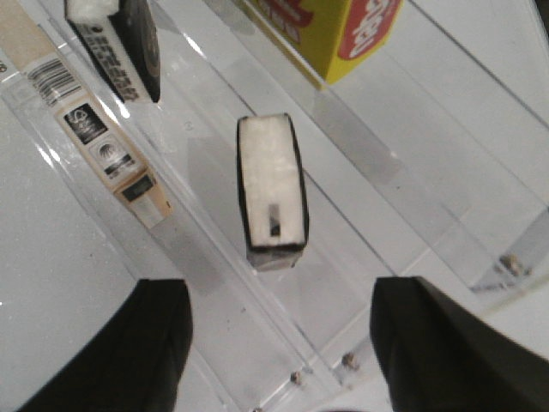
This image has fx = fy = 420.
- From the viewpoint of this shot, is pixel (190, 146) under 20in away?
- yes
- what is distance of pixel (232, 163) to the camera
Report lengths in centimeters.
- 32.2cm
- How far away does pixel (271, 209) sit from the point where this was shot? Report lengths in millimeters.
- 159mm
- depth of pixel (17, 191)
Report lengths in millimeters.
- 305mm
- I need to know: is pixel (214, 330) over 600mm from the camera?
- no
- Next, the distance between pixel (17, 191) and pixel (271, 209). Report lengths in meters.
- 0.234m
